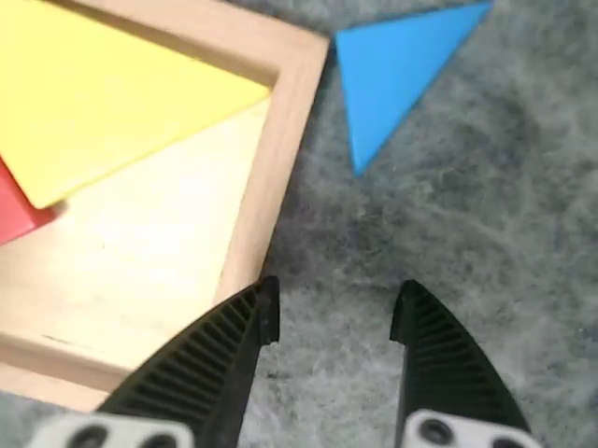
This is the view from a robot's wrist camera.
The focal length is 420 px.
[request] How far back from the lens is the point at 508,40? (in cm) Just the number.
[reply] 10.6
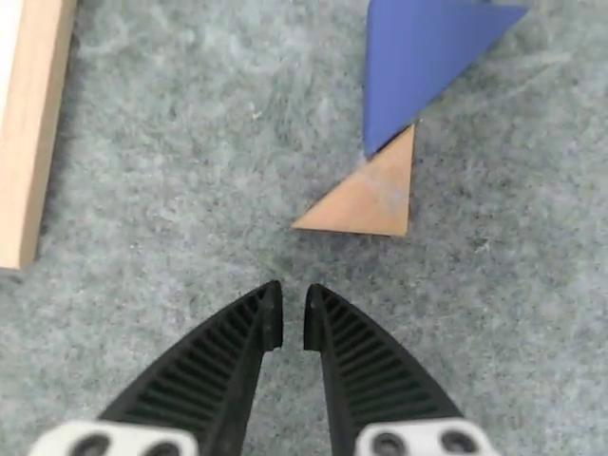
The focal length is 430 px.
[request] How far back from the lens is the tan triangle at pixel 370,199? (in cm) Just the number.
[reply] 13.0
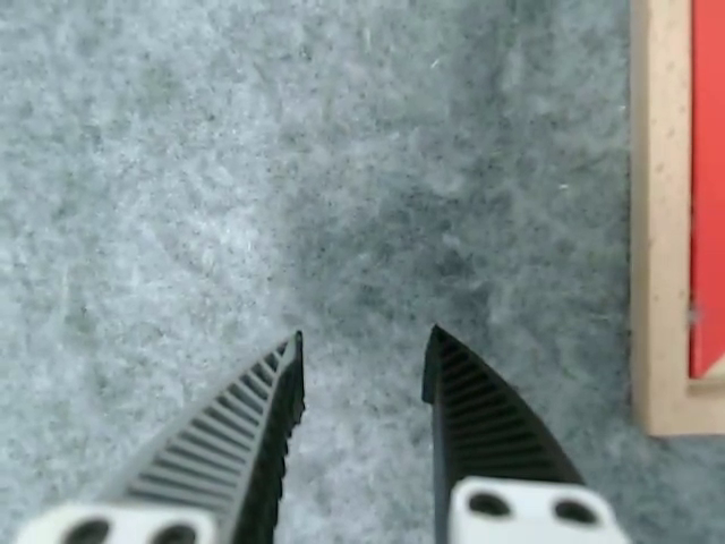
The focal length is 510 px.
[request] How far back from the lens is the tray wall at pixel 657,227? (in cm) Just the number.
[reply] 12.1
